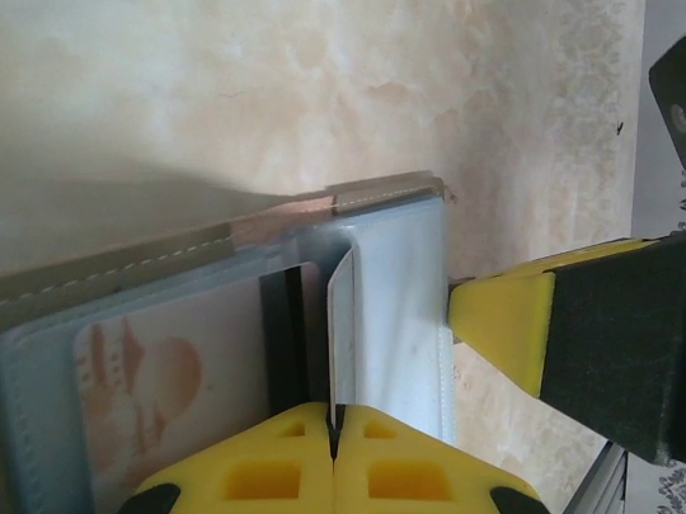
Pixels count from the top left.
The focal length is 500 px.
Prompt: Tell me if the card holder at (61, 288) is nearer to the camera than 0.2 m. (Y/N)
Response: Y.

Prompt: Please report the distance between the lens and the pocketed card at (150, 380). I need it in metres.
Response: Around 0.091 m.

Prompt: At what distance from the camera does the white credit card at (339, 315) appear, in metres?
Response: Approximately 0.123 m.

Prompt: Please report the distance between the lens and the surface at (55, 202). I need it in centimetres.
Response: Around 7.6 cm.

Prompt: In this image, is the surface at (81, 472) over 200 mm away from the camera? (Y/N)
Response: N.

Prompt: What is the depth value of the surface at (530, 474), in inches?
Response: Roughly 11.5 in from the viewpoint.

